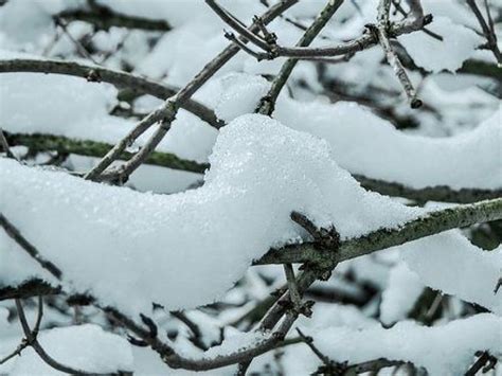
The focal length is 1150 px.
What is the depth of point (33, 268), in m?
0.69
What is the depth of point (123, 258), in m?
0.69
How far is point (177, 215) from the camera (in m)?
0.72
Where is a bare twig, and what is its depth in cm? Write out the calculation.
Position in the image: (73, 39)
Endpoints: (55, 17), (94, 63)
Size in the image = sqrt((94 - 55)^2 + (63 - 17)^2) = 60 px
Physical size ≈ 6.3 cm
Depth = focal length * physical size / size in the image = 1150 * 6.3 / 60 = 120.8 cm
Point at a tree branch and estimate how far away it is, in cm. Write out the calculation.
Position in the image: (99, 150)
Endpoints: (5, 133), (207, 167)
Size in the image = sqrt((207 - 5)^2 + (167 - 133)^2) = 205 px
Physical size ≈ 18.2 cm
Depth = focal length * physical size / size in the image = 1150 * 18.2 / 205 = 102.1 cm
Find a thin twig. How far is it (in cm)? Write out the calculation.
Position in the image: (292, 286)
Endpoints: (286, 264), (299, 310)
Size in the image = sqrt((299 - 286)^2 + (310 - 264)^2) = 48 px
Physical size ≈ 3.0 cm
Depth = focal length * physical size / size in the image = 1150 * 3.0 / 48 = 71.9 cm
